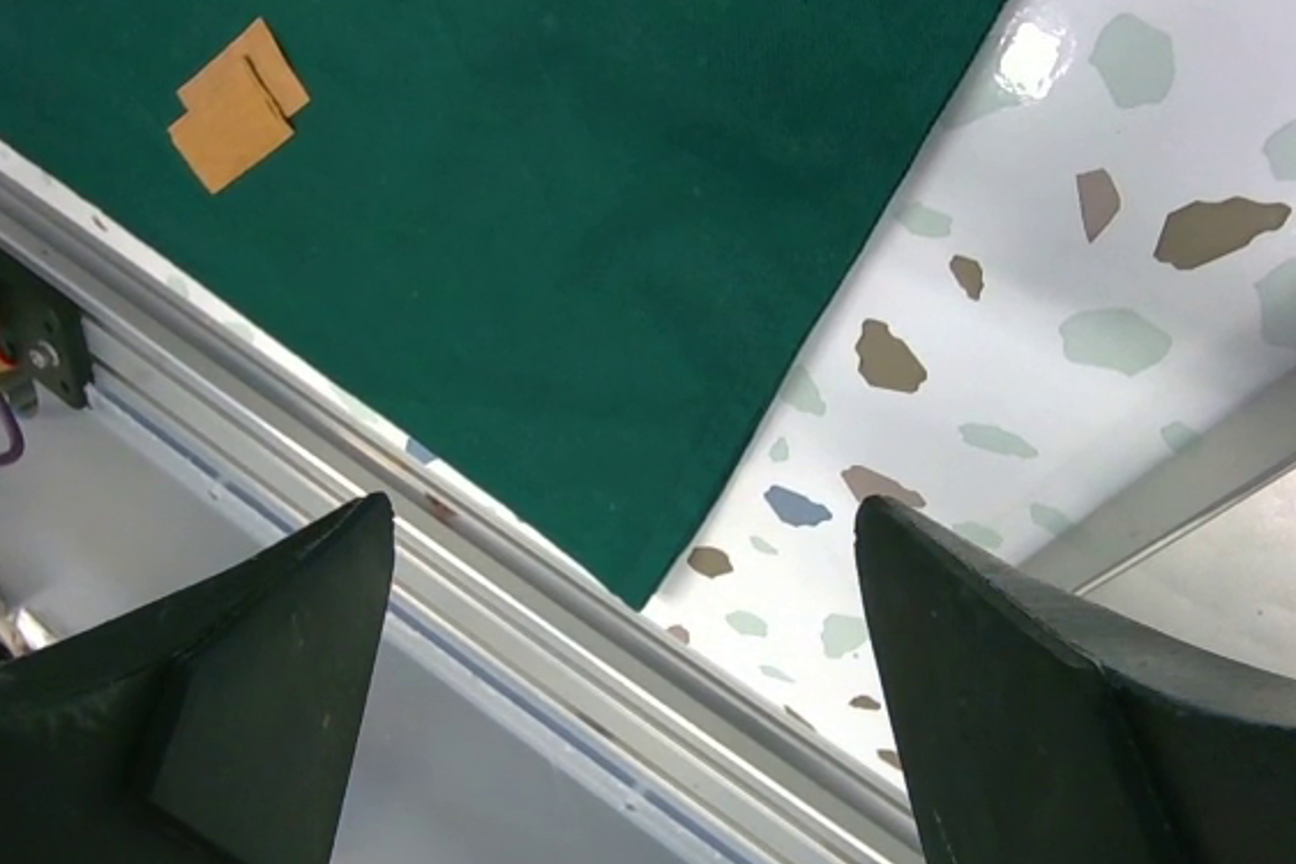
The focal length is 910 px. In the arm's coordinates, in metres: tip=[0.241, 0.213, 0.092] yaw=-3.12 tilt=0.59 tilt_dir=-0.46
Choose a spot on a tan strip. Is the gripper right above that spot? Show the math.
Tan strip: at (238, 102)
Where the gripper would land: (807, 310)
Offset right in the image ≈ -0.185 m
Offset up in the image ≈ 0.019 m
Image right, in the arm's axes = (cos(yaw), sin(yaw)) = (cos(-3.12), sin(-3.12)) = (-1.000, -0.022)
Image up, in the arm's axes = (-sin(yaw), cos(yaw)) = (0.022, -1.000)
Move = offset right · image right + offset up · image up = -0.185 · (-1.000, -0.022) + 0.019 · (0.022, -1.000) = (0.185, -0.015) m
Target = tip + move = (0.241, 0.213) + (0.185, -0.015) = (0.426, 0.198) m
Length of the move = √(0.185² + (-0.015)²) = 0.186 m
Lined up (within 0.02 m)? 0.186 ≥ 0.02, so no
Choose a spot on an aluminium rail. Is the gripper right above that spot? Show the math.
Aluminium rail: at (273, 429)
Where the gripper would land: (807, 310)
Offset right in the image ≈ -0.223 m
Offset up in the image ≈ -0.123 m
Image right, in the arm's axes = (cos(yaw), sin(yaw)) = (cos(-3.12), sin(-3.12)) = (-1.000, -0.022)
Image up, in the arm's axes = (-sin(yaw), cos(yaw)) = (0.022, -1.000)
Move = offset right · image right + offset up · image up = -0.223 · (-1.000, -0.022) + (-0.123) · (0.022, -1.000) = (0.220, 0.128) m
Target = tip + move = (0.241, 0.213) + (0.220, 0.128) = (0.461, 0.341) m
Length of the move = √(0.220² + 0.128²) = 0.255 m
Lined up (within 0.02 m)? 0.255 ≥ 0.02, so no
